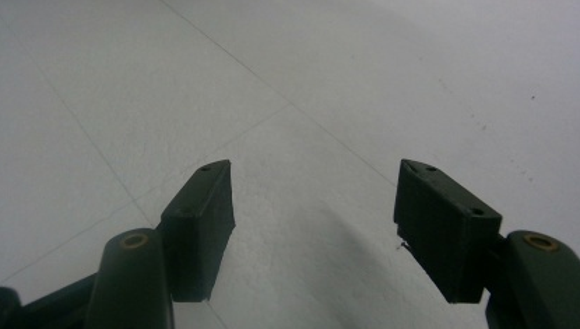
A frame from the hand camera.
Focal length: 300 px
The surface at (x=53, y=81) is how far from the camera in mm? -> around 167 mm
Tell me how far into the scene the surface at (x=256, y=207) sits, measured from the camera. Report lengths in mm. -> around 134 mm
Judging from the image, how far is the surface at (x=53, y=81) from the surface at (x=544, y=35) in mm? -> around 338 mm
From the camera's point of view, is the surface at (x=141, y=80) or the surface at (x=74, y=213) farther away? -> the surface at (x=141, y=80)
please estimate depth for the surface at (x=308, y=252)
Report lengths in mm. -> around 124 mm
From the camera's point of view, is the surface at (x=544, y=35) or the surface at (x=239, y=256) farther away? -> the surface at (x=544, y=35)
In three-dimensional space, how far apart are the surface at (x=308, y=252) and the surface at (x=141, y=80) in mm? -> around 134 mm
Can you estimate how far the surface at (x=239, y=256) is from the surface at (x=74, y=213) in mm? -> around 72 mm
